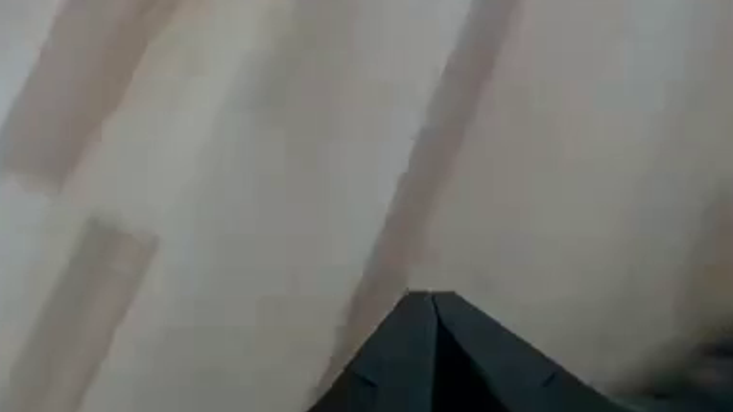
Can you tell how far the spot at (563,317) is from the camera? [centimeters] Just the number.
12.7

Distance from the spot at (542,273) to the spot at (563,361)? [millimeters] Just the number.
18

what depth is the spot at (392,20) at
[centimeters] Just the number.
13.8

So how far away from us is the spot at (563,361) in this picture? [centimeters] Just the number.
12.5

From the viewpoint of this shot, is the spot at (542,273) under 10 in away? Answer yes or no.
Yes

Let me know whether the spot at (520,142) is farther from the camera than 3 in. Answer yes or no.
Yes

